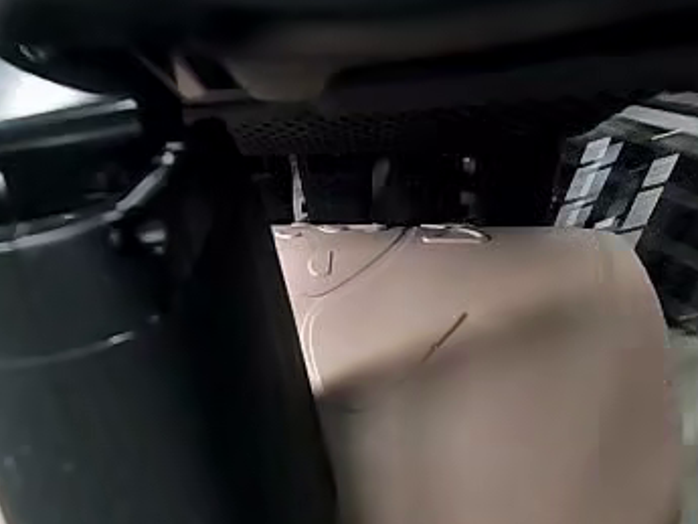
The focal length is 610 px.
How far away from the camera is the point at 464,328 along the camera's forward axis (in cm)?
9.0

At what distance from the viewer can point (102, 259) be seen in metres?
0.054

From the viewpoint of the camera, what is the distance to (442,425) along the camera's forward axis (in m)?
0.090

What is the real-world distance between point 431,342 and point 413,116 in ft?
0.107

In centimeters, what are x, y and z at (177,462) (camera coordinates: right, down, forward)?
(-1.7, 2.0, 6.0)

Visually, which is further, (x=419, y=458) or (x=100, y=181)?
(x=419, y=458)

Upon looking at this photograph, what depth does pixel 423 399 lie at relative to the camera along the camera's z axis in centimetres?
9.0

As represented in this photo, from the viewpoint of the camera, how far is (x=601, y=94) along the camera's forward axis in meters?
0.069

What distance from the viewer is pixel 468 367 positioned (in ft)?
0.295

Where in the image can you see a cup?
(502, 405)

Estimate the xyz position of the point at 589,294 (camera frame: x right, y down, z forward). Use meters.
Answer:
(0.036, 0.005, 0.092)

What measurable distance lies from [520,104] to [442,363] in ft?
0.123

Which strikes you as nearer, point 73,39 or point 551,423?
point 73,39

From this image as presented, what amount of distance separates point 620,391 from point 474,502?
2.8 cm

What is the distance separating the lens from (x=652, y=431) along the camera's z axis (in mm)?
93

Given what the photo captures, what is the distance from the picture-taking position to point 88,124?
0.060 m
